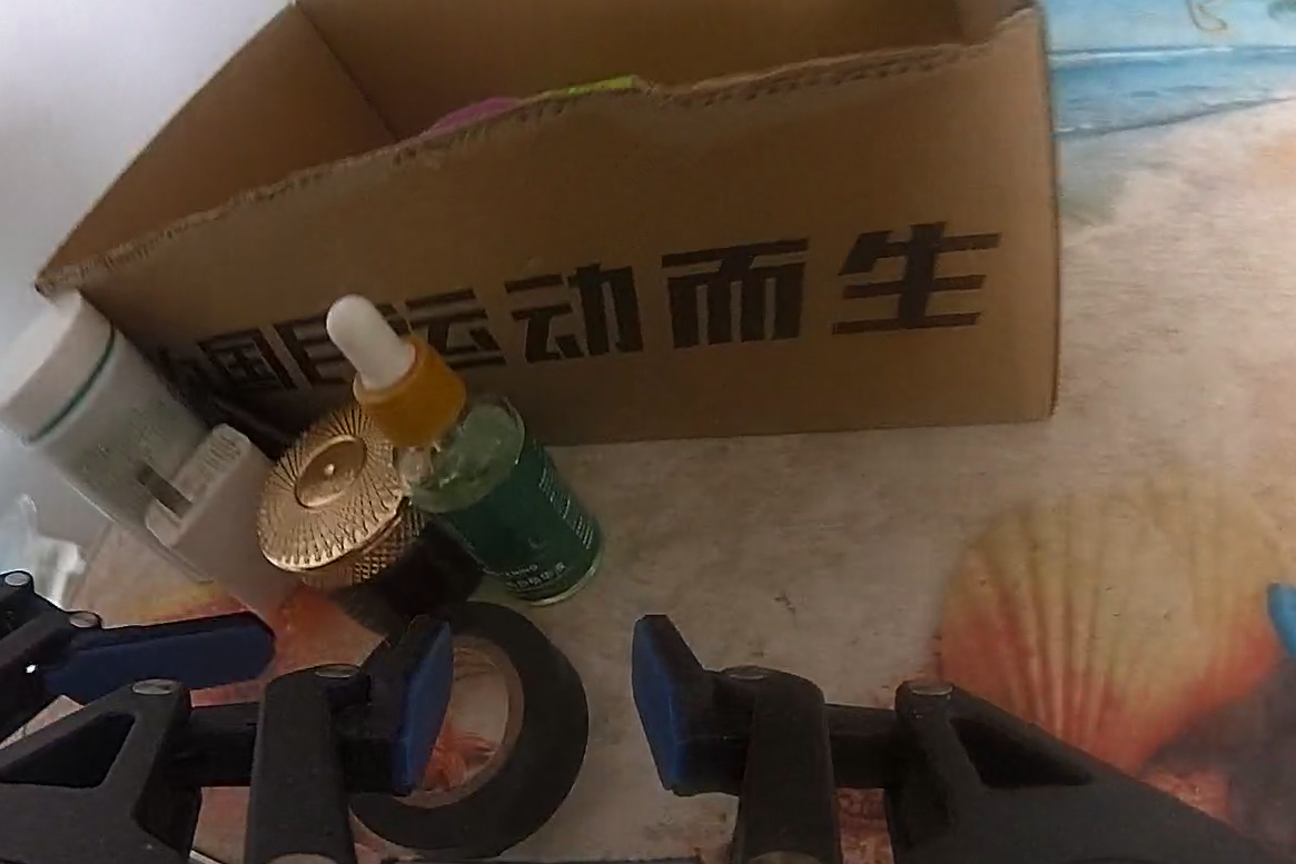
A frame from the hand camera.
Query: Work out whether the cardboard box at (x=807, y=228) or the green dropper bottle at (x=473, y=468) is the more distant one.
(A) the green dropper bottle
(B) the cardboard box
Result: (A) the green dropper bottle
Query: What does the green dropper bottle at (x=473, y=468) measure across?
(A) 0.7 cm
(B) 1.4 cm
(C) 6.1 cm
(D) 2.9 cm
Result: (D) 2.9 cm
